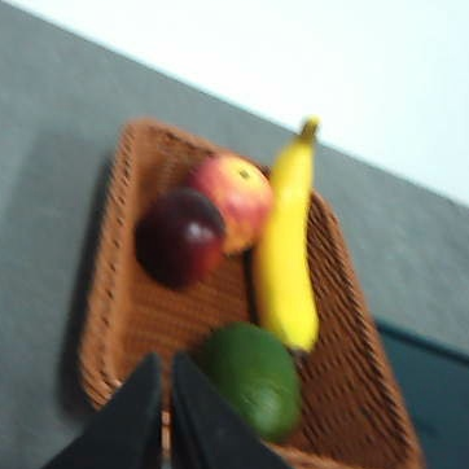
Input: the banana or the avocado closer to fingers
Format: JSON
Output: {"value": "avocado"}
Input: distance left right from fingers to the basket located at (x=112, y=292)? Use millimeters. Roughly is fine. Format: JSON Use signs: + is right.
Output: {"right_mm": -30}
Input: After a 100 millimetres push forward along its pointing axis, is the end effector still shy of the basket? Format: JSON
Output: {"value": true}
